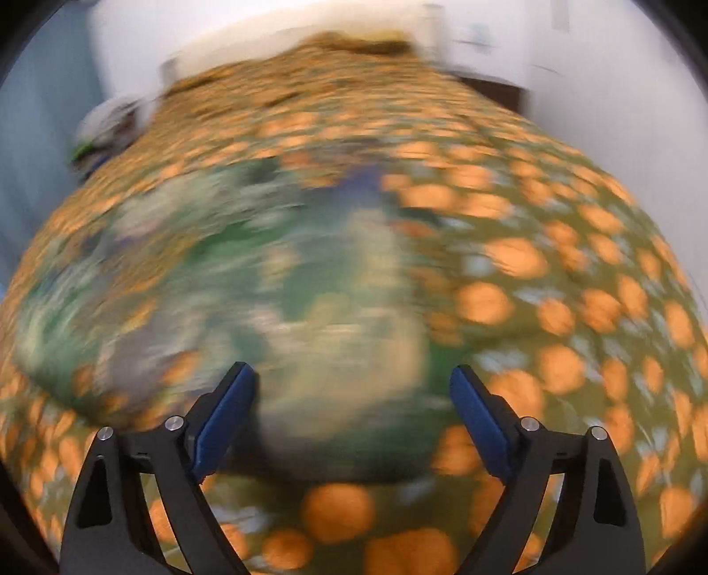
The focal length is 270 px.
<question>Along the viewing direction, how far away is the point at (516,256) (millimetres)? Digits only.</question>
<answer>197</answer>
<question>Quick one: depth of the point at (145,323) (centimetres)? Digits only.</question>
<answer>11.9</answer>
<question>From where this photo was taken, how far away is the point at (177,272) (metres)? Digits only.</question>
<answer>0.142</answer>
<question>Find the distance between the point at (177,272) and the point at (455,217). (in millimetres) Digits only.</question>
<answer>232</answer>
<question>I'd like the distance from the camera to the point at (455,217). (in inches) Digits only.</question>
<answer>9.3</answer>
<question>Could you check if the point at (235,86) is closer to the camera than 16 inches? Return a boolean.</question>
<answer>False</answer>
